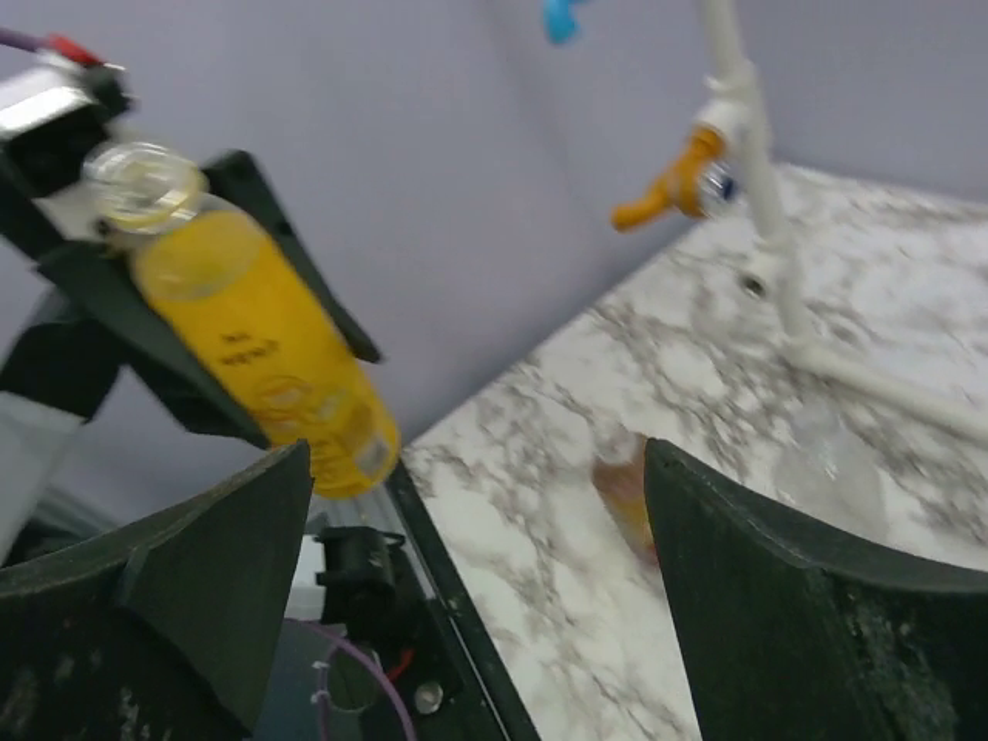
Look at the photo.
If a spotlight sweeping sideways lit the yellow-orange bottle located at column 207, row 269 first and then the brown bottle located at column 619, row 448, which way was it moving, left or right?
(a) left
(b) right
(b)
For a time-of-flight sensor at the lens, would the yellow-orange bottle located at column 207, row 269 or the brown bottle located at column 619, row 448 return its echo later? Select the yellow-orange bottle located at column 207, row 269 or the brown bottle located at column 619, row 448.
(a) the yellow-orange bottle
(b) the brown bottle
(b)
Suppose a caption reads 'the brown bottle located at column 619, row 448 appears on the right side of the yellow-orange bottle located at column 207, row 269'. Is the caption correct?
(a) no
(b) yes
(b)
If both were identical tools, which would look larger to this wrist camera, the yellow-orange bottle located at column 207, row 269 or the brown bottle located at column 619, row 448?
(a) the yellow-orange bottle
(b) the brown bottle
(a)
